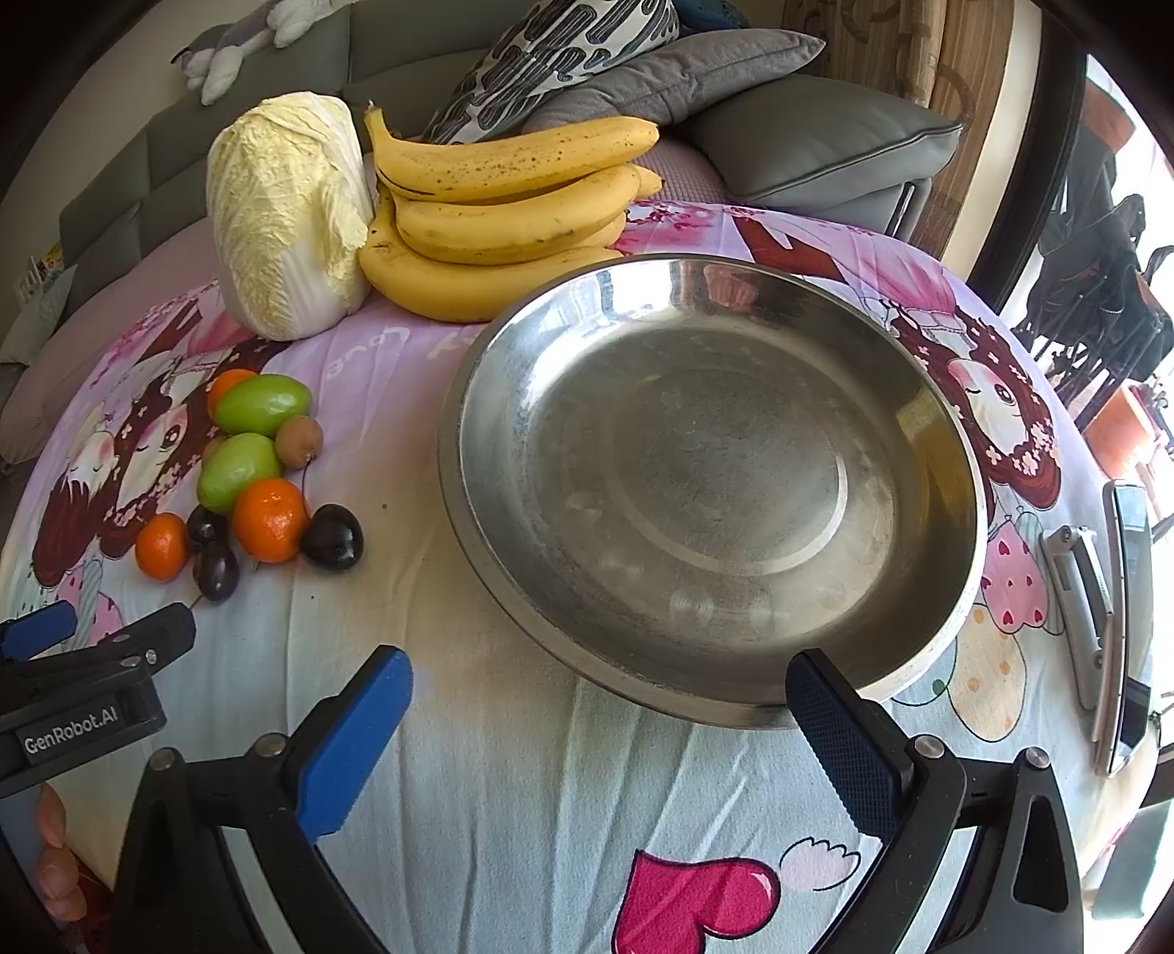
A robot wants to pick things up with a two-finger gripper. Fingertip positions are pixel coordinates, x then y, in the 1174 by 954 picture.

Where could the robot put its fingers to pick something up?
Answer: [[264, 591], [319, 476]]

